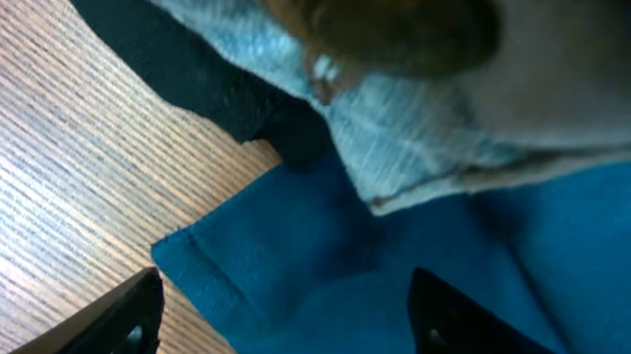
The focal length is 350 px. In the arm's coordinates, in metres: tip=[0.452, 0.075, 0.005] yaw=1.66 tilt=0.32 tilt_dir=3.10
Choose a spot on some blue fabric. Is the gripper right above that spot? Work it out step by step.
Blue fabric: pixel (291, 266)
Going straight down, the gripper lands at: (283, 260)
Error right in the picture ≈ 0.003 m
Error up in the picture ≈ -0.002 m
Picture right, in the arm's axes = (cos(yaw), sin(yaw)) = (cos(1.66), sin(1.66)) = (-0.089, 0.996)
Picture up, in the arm's axes = (-sin(yaw), cos(yaw)) = (-0.996, -0.089)
Move = error right × picture right + error up × picture up = 0.003 × (-0.089, 0.996) + (-0.002) × (-0.996, -0.089) = (0.002, 0.003) m
Target = tip + move = (0.452, 0.075) + (0.002, 0.003) = (0.454, 0.078) m
Distance to move = √(0.002² + 0.003²) = 0.004 m
Lined up (within 0.02 m)? 0.004 < 0.02, so yes
